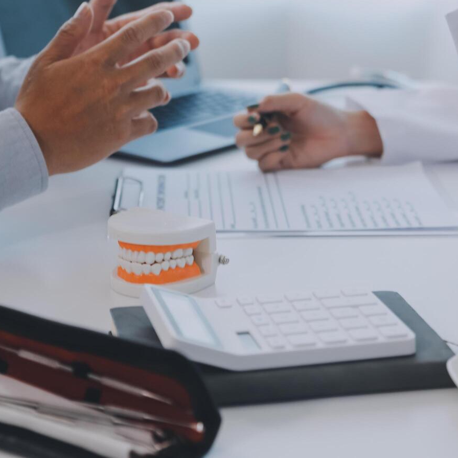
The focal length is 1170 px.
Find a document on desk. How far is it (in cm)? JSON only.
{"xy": [302, 200], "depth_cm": 104.1}
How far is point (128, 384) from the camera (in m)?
0.67
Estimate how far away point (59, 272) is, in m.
0.88
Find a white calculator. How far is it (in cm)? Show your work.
Pixel: (278, 327)
Edges: (151, 322), (412, 331)
Size in pixels = √((412 - 151)² + (331 - 322)²) = 261 px
True size ≈ 16.2 cm
Distance = focal length · true size / size in pixels = 1170 · 16.2 / 261 = 72.6 cm
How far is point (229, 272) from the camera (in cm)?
88.5
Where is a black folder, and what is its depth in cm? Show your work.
Pixel: (318, 374)
Edges: (117, 335), (445, 367)
Size in pixels = √((445 - 117)² + (367 - 335)²) = 330 px
True size ≈ 20.2 cm
Distance = focal length · true size / size in pixels = 1170 · 20.2 / 330 = 71.6 cm
